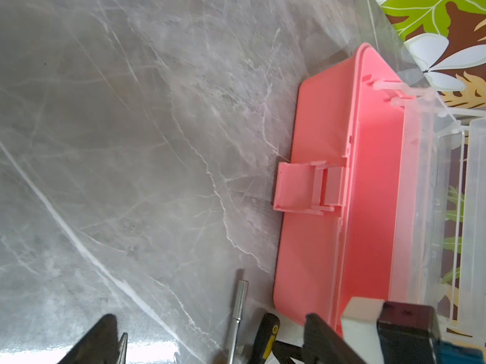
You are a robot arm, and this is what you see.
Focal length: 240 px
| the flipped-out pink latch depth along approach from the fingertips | 5.8 in |
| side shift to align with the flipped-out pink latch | 3.9 in to the right |
